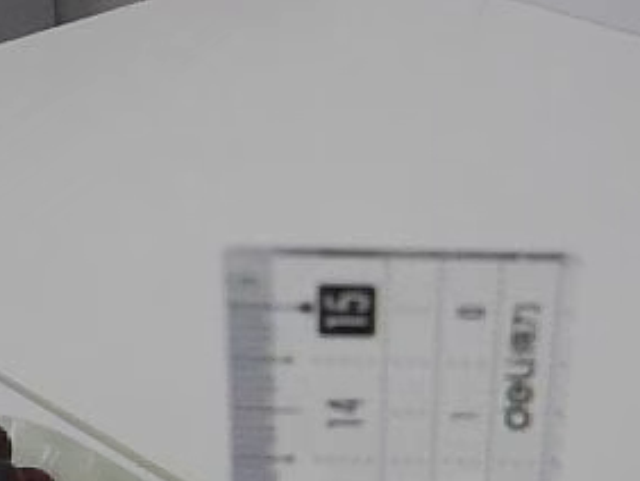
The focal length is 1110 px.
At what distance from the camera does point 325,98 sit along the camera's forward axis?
73.1 cm

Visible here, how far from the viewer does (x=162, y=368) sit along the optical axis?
0.475 meters

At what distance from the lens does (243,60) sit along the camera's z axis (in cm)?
78.5

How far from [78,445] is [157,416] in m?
0.098

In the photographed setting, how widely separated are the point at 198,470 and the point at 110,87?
375 mm

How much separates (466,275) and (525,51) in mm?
745

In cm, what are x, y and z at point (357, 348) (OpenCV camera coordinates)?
(0.3, 1.0, 10.1)

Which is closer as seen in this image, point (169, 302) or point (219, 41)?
point (169, 302)

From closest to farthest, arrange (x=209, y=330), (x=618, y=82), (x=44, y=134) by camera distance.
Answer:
1. (x=209, y=330)
2. (x=44, y=134)
3. (x=618, y=82)

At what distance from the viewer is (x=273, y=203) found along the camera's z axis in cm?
60.7

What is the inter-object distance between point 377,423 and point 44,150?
579 mm

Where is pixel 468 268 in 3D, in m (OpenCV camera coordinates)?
(0.013, 0.003, 0.099)

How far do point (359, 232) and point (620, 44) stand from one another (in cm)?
36.0

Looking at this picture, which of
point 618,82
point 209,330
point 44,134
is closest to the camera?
point 209,330

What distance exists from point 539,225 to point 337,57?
0.257 m

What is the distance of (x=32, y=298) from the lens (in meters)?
0.521

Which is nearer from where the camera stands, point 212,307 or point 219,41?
point 212,307

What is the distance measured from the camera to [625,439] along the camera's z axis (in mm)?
439

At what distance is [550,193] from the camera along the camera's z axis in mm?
625

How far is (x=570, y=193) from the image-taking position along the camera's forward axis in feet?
2.052

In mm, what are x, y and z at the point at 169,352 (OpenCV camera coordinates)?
(-65, 49, 486)

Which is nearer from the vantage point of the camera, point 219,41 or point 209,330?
point 209,330

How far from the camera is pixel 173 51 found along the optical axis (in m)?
0.793
